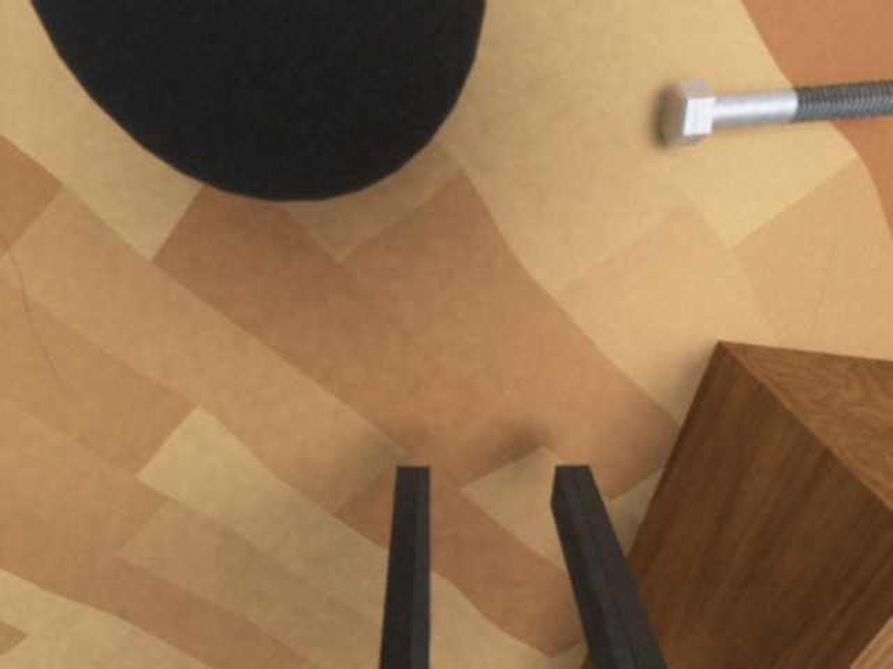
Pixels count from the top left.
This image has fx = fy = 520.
The gap between the jaw tips and the bolt is about 7.1 centimeters.
Depth aside, aligning with the spot at pixel (586,418) needs a move of 2.1 centimeters to the right and 0.1 centimeters up.
To face the spot at pixel (574,664) head-on, the hand should translate 2.7 centimeters to the right and 8.1 centimeters down.
In image space, the end effector points at the spot at pixel (616,230) after moving up.
Compared with the jaws, the spot at pixel (616,230) is off to the right.
